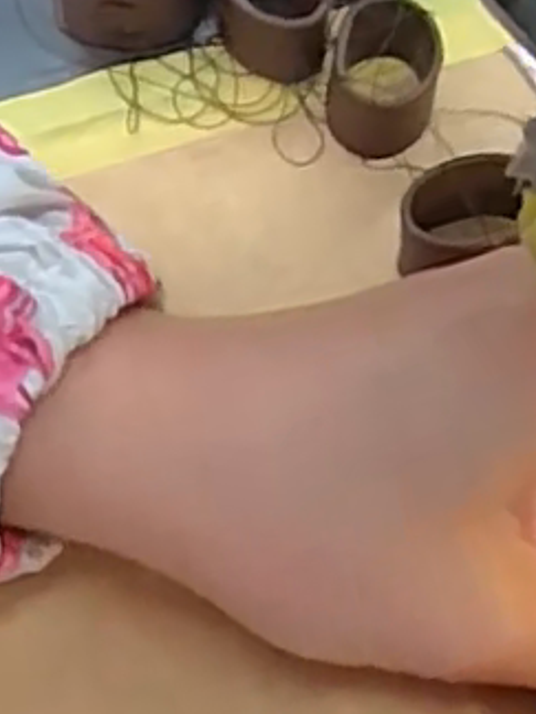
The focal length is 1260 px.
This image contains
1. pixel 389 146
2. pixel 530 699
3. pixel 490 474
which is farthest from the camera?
pixel 389 146

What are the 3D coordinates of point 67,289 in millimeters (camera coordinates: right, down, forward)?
(-30, -10, 191)

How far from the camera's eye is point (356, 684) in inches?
8.55

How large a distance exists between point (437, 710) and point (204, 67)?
14.6cm

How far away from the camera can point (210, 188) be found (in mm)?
265

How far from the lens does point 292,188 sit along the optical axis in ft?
0.875

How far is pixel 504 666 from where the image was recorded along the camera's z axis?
193 millimetres

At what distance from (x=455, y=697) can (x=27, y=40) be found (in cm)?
18.1

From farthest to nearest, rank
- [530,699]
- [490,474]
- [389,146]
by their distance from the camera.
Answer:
1. [389,146]
2. [530,699]
3. [490,474]

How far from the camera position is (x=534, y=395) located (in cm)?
18.3

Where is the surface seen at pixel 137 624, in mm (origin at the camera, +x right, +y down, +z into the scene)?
(-22, 45, 222)

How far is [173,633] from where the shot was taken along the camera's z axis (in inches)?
8.69

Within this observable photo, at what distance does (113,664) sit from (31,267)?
0.231 ft

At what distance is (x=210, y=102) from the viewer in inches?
10.85

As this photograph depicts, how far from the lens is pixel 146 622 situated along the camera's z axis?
0.222 meters

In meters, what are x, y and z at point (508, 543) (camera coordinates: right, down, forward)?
(0.036, 0.028, 0.187)

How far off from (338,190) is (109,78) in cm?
5.6

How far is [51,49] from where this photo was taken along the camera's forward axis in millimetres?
303

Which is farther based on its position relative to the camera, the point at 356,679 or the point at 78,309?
the point at 356,679

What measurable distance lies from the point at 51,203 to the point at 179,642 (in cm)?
7.7

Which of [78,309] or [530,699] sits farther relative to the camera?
[530,699]
